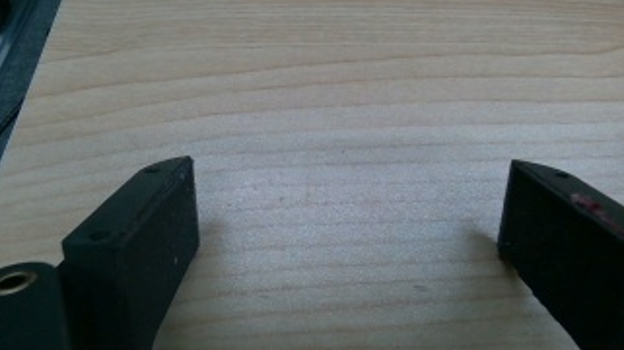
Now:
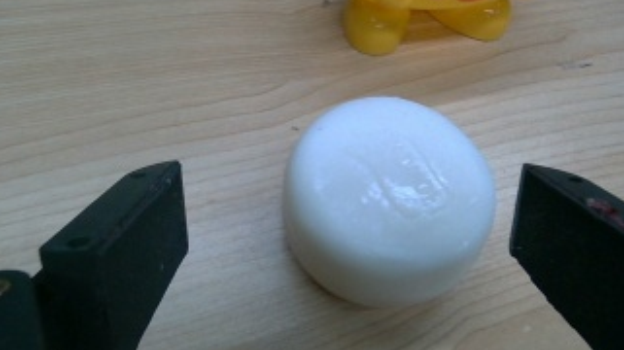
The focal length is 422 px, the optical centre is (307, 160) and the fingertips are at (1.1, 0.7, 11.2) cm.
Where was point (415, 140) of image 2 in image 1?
out of view
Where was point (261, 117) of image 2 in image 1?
[603, 85]
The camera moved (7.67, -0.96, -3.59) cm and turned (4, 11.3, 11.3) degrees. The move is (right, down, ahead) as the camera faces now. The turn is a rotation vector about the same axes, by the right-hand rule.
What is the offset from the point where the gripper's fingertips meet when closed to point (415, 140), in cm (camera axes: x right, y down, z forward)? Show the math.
In image 1: out of view, so can't triangulate
Estimated depth ≈ 12.8 cm
Right of the camera = (x - centre x) * depth / focal length = (415 - 307) * 12.8 / 422 = 3.3 cm
Down from the camera = (y - centre y) * depth / focal length = (140 - 160) * 12.8 / 422 = -0.6 cm
Offset = (right, down, depth) - fingertips = (3.3, -0.6, 12.8) - (1.1, 0.7, 11.2) = (2.2, -1.3, 1.6) cm
Between the fingers? no
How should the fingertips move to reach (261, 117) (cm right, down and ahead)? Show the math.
In image 1: (603, 85)
Lens distortion: small
Without the rotation = (603, 85) rotated by (-4, -11.3, -11.3) degrees = (476, 79)
Parallax in x = 476 - 261 = 215 px
Pixels from centre = 476 - 307 = 169 px
Depth = (focal length * move right - pixels from centre * move ahead) / parallax = (422 * 7.67 - 169 * (-3.59)) / 215 = (3236.74 - (-606.71)) / 215 = 3843.45 / 215 = 17.9 cm
Right of the camera = (x - centre x) * depth / focal length = (261 - 307) * 17.9 / 422 = -2.0 cm
Down from the camera = (y - centre y) * depth / focal length = (117 - 160) * 17.9 / 422 = -1.8 cm
Offset = (right, down, depth) - fingertips = (-2.0, -1.8, 17.9) - (1.1, 0.7, 11.2) = (-3.1, -2.5, 6.7) cm
Between the fingers? no
